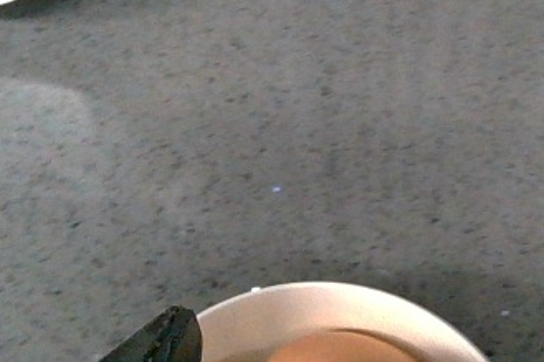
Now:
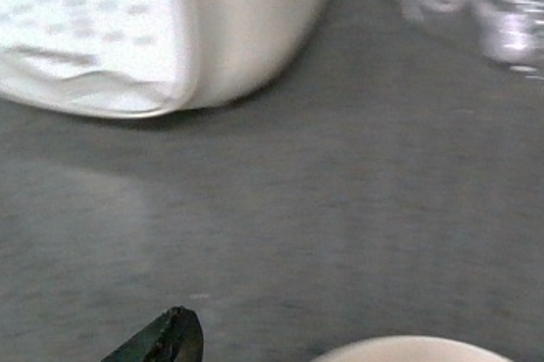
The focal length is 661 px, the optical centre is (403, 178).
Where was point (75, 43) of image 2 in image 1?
out of view
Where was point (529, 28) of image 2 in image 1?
out of view
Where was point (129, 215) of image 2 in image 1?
out of view
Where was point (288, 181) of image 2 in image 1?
[184, 71]
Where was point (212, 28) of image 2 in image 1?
out of view
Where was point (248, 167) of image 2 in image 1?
[136, 58]
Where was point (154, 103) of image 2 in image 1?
out of view
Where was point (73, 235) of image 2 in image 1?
out of view
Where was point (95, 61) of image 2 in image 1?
out of view
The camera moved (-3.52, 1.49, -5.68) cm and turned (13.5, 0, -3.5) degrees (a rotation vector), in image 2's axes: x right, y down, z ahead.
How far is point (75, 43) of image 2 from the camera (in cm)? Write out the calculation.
Match in image 1: out of view, so can't triangulate
Estimated depth ~ 32.4 cm
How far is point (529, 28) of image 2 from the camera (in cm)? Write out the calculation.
Match in image 1: out of view, so can't triangulate
Estimated depth ~ 43.5 cm
